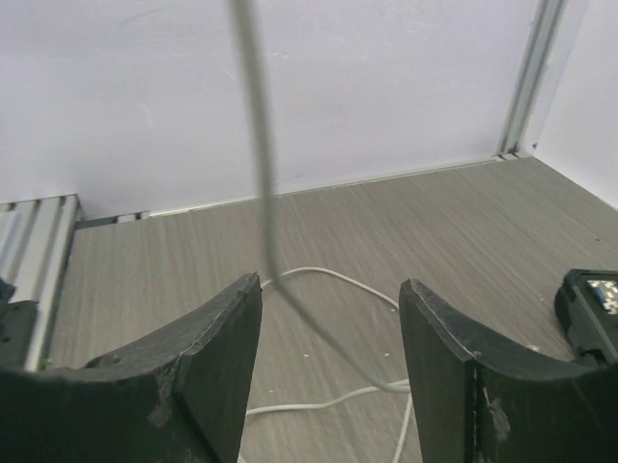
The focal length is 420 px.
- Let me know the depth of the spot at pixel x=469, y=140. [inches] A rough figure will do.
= 29
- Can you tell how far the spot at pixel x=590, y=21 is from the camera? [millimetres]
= 578
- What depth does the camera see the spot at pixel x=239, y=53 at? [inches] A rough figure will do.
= 22
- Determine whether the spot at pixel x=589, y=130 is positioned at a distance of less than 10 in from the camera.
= no
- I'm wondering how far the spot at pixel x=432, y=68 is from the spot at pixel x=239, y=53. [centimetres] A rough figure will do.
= 29
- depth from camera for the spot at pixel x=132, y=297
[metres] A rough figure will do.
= 0.44
